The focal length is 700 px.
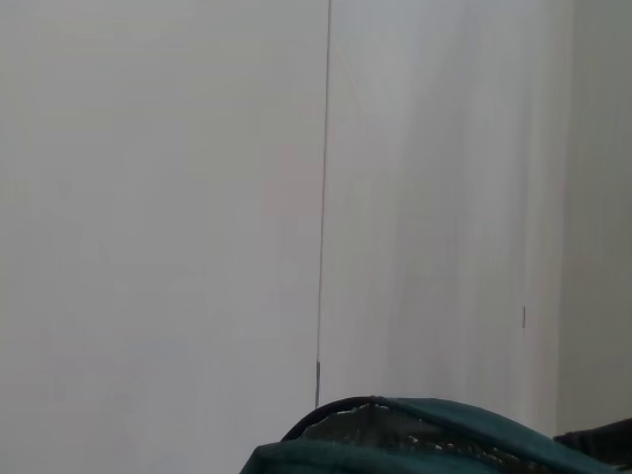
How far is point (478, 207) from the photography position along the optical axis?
102.3 centimetres

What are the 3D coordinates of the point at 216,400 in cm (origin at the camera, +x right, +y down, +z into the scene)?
(-7.3, 12.2, 52.2)

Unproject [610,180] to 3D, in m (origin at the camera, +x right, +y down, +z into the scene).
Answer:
(0.643, -0.125, 1.533)

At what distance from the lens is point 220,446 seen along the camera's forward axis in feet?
1.730

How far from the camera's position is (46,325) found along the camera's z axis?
392mm

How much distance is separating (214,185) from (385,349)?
338mm

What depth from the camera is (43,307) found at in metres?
0.390

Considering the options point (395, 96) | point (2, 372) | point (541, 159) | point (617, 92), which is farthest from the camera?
point (617, 92)

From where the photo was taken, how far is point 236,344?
0.539 meters

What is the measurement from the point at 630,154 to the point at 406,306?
0.937 meters

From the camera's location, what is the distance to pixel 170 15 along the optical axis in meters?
0.468

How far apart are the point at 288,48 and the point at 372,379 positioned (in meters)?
0.357

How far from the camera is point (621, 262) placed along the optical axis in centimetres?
151.9

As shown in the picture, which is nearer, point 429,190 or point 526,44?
point 429,190

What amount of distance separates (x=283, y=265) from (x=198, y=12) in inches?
8.41

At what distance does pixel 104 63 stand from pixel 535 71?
40.67 inches

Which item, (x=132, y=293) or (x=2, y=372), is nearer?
(x=2, y=372)

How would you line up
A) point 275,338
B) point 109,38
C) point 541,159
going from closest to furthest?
point 109,38, point 275,338, point 541,159

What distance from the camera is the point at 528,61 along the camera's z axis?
1.234m

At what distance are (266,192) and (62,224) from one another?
198 mm

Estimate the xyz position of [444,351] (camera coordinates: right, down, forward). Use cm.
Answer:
(17.1, 15.2, 92.6)

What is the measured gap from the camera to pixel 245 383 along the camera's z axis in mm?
551
